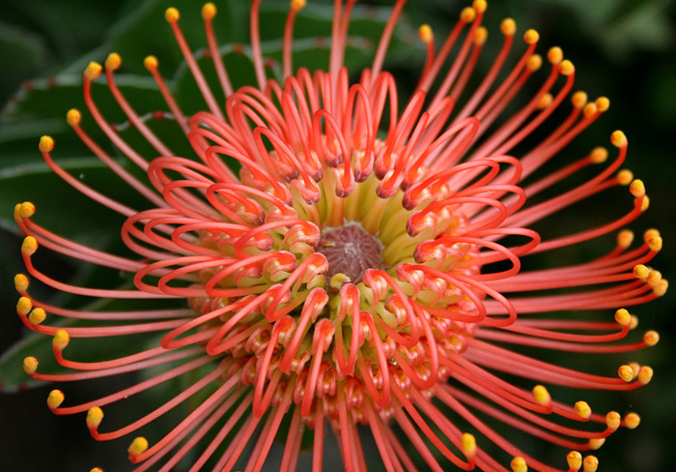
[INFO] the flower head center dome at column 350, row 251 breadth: 0.4 inches.
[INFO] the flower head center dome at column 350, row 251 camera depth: 6.5 inches.
